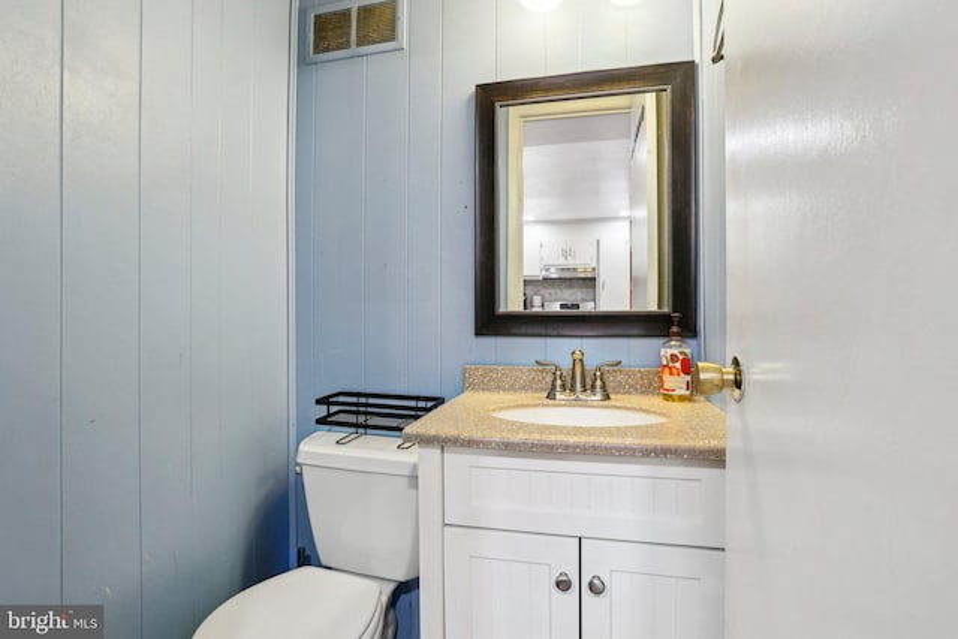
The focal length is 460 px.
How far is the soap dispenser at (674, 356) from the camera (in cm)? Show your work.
Edge pixels: (676, 312), (676, 400)
Physical size: about 23.3 cm
Apparent size = 400 - 312 = 88 px
Depth = focal length * physical size / apparent size = 460 * 23.3 / 88 = 121.8 cm
